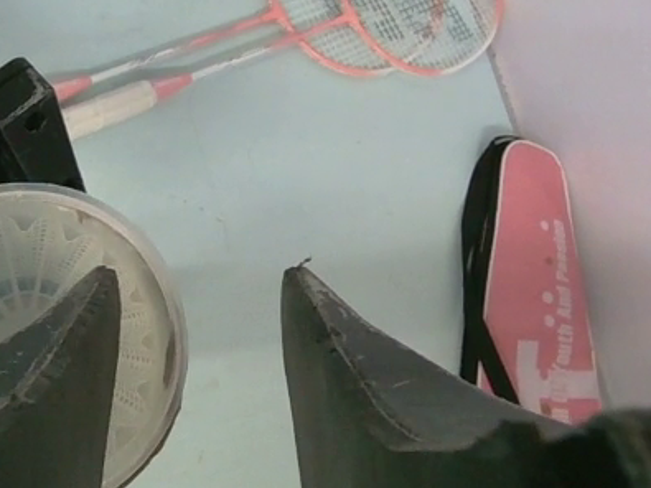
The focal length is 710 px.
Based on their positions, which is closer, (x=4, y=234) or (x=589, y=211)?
(x=4, y=234)

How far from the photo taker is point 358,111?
731 mm

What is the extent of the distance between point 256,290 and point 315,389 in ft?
1.668

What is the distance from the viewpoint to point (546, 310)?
30.43 inches

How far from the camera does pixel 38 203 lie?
0.481 ft

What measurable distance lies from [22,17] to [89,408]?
1.743 ft

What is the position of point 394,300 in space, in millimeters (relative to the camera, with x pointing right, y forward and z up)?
(62, 699, -53)

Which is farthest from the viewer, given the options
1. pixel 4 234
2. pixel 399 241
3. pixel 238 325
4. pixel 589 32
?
pixel 589 32

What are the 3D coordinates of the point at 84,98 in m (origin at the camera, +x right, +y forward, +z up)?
(-0.199, 0.559, 0.120)

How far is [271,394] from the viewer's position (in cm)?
60.2

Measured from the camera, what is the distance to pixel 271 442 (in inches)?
23.31

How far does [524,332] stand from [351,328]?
67.5 cm

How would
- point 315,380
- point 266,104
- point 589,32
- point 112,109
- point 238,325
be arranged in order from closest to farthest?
point 315,380, point 112,109, point 238,325, point 266,104, point 589,32

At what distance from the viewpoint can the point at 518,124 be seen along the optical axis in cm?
86.6

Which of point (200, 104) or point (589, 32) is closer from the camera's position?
point (200, 104)

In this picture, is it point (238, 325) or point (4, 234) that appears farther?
point (238, 325)

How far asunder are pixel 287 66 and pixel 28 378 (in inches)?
25.19

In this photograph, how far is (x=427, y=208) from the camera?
75.1 cm

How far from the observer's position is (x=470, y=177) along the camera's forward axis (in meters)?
0.796

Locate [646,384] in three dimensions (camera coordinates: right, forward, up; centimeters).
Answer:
(32.7, 81.5, -14.4)

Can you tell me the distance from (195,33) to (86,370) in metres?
0.581

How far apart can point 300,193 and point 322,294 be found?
1.794ft

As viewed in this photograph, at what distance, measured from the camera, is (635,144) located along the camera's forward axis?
0.777 m
